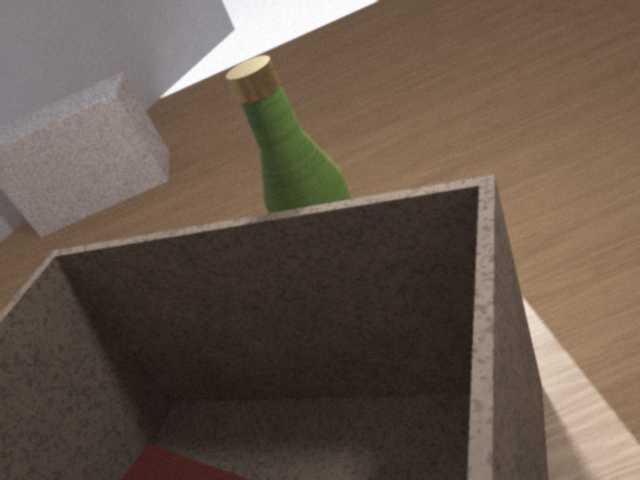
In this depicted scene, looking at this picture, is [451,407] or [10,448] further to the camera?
[451,407]

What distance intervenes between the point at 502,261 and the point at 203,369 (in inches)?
10.45

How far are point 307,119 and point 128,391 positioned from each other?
113.01 inches

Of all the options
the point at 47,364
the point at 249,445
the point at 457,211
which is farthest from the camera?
the point at 249,445

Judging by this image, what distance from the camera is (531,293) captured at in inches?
65.92

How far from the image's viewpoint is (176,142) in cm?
366.5

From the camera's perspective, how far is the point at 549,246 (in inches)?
70.61

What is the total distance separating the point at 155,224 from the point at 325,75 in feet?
4.843

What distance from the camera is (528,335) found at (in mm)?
342

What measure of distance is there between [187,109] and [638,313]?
3.319 metres

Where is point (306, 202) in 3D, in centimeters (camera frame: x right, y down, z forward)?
(-0.9, -2.5, 39.3)

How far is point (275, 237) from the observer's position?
0.342 metres

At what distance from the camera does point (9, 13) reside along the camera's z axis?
11.531 feet

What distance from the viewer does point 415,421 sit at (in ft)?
1.294

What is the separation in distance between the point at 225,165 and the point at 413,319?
285.8cm

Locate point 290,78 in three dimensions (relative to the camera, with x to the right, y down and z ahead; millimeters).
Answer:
(-193, -1057, 3824)

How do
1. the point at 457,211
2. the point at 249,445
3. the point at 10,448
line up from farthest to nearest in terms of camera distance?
the point at 249,445, the point at 10,448, the point at 457,211

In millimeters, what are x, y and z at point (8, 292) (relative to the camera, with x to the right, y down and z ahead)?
(-1538, 259, 2884)

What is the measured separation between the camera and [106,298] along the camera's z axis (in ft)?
1.373

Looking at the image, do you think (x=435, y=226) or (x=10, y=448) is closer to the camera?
(x=435, y=226)

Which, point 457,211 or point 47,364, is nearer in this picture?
point 457,211

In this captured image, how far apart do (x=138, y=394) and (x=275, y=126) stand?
23.8cm

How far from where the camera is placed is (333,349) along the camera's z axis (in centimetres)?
39.8
